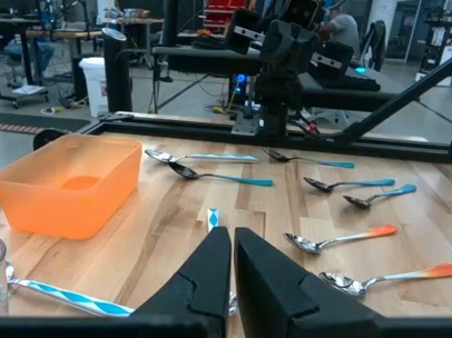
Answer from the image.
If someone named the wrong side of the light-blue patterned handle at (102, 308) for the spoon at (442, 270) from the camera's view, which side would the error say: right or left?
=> Left
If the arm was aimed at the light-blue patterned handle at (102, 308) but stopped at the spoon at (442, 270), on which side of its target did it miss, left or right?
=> Right
